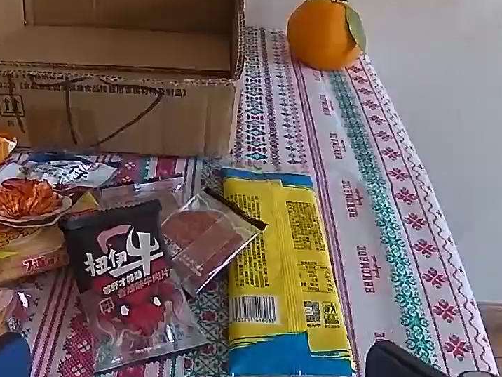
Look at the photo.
Prompt: Using clock directions with 12 straight ahead, is the black beef-snack pouch nearer 3 o'clock or 9 o'clock for someone behind the camera facing the same way?
Response: 9 o'clock

Prompt: If you were moving the black beef-snack pouch instead, would you move it left or right, as the camera sees it, to put it dead centre?
Response: right

Prompt: Lowering the maximum range of a depth filter until one of the long yellow packet near (285, 309) or the orange fruit near (324, 28) is dropped, which goes first?
Response: the orange fruit

Prompt: With view-space z negative in front of the camera, would the orange fruit near (324, 28) or the black beef-snack pouch have a z of smaller magnitude? Answer the black beef-snack pouch or the orange fruit near (324, 28).
Response: the black beef-snack pouch

